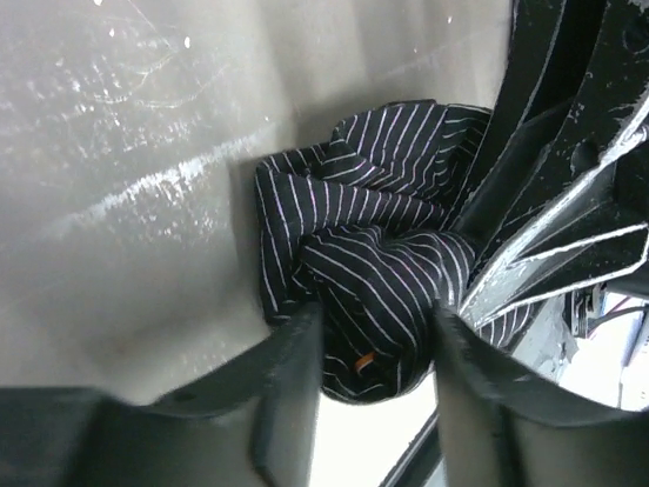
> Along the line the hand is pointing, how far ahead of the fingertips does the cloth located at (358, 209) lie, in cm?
2.5
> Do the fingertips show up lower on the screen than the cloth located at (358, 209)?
yes
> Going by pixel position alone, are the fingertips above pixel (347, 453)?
yes
